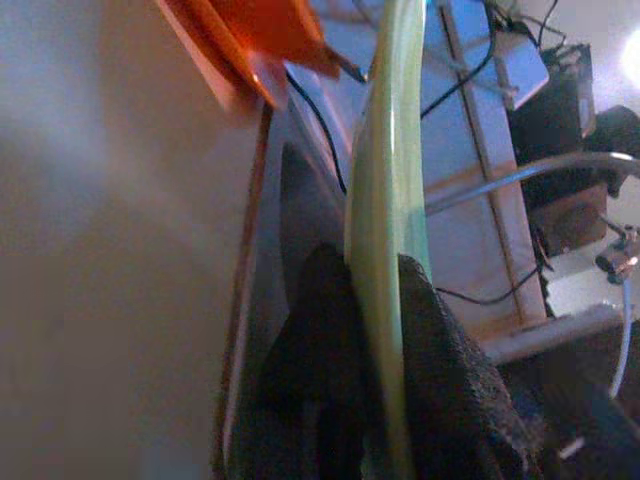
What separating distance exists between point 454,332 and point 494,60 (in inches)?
18.89

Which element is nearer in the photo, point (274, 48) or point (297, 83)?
point (274, 48)

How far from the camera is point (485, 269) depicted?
2.327 feet

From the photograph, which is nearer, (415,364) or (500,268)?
(415,364)

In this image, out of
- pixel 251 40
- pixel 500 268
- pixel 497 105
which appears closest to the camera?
pixel 251 40

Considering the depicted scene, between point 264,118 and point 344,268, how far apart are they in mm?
209

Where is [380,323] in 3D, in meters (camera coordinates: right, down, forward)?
(0.009, 0.013, 0.067)

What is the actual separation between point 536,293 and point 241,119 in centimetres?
65.5

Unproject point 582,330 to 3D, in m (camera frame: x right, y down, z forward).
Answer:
(0.373, 0.127, 0.591)

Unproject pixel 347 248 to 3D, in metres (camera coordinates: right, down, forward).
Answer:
(0.005, 0.001, 0.083)

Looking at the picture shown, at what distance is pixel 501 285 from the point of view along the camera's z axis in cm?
73.1

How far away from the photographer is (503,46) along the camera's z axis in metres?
0.451

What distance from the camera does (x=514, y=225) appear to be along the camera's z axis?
614mm

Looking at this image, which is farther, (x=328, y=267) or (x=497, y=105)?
(x=497, y=105)

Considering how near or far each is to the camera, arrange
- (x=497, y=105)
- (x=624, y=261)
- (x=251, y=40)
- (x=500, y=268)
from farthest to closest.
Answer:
1. (x=500, y=268)
2. (x=497, y=105)
3. (x=624, y=261)
4. (x=251, y=40)

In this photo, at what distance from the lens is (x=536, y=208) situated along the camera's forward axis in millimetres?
642

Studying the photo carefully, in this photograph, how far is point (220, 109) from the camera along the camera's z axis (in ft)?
0.672

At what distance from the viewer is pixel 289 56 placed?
28.0 centimetres

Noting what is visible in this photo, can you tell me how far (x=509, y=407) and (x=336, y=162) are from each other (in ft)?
1.599

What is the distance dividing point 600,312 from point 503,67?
1.277ft

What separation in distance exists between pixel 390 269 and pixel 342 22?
17.31 inches

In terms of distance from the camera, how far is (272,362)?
0.065 m

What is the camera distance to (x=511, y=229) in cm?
62.0
